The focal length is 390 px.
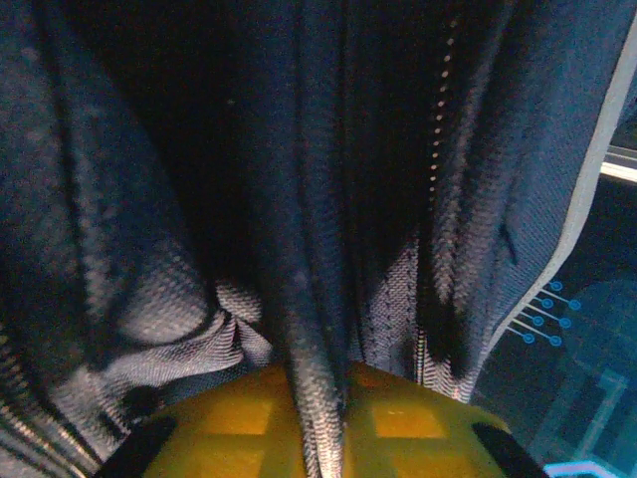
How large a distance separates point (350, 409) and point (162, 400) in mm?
48

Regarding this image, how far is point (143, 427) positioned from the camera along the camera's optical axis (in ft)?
0.20

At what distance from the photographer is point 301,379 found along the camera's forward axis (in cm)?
6.8

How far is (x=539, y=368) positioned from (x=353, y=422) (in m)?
0.77

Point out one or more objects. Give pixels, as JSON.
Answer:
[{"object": "backpack", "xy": [199, 199]}]

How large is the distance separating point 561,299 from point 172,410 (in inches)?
31.70

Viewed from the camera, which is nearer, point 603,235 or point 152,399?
point 152,399

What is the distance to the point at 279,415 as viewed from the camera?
0.215 ft

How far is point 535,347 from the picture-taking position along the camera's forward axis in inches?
27.88

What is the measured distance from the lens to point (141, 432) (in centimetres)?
6.0

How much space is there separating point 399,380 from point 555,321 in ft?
2.51

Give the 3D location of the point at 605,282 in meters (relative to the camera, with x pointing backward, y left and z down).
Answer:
(-0.686, -0.515, 0.079)

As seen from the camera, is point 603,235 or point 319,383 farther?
point 603,235

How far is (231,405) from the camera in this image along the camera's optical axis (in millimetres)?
70

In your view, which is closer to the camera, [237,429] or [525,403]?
[237,429]

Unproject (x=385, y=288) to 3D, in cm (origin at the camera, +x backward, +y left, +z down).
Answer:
(-9.2, -1.6, 1.2)

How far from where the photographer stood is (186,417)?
2.53 inches

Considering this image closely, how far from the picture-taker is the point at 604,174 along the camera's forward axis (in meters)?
0.73
